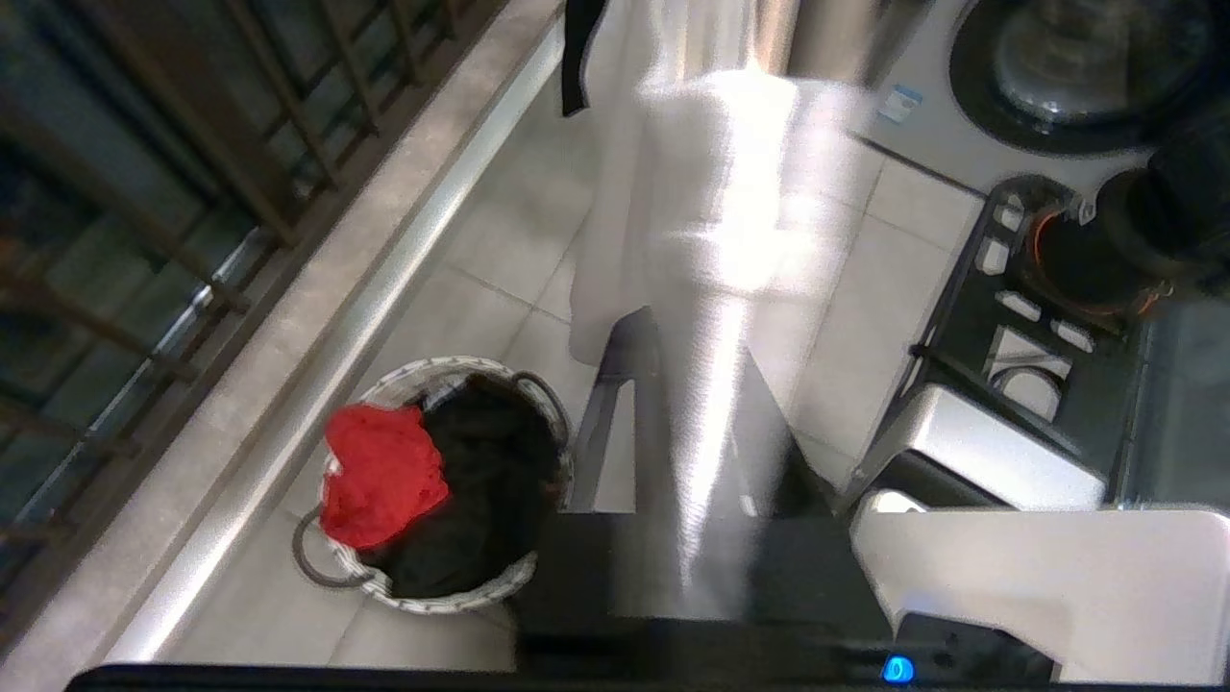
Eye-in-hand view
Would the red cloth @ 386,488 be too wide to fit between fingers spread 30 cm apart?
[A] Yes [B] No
[B] No
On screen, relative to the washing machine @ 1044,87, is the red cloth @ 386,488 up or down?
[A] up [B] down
[B] down
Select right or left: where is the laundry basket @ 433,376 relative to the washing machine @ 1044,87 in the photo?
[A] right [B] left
[B] left
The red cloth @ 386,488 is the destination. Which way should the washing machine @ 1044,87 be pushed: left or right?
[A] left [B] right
[A] left
